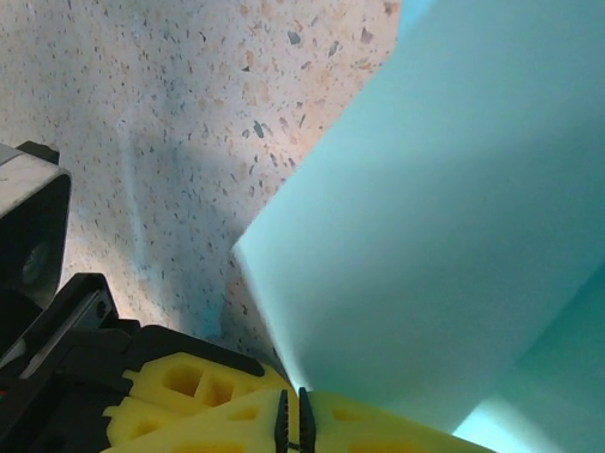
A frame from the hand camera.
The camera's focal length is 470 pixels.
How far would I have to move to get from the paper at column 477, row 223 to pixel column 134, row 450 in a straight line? 63 mm
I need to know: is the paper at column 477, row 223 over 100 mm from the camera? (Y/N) N
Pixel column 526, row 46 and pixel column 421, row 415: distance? 70 mm
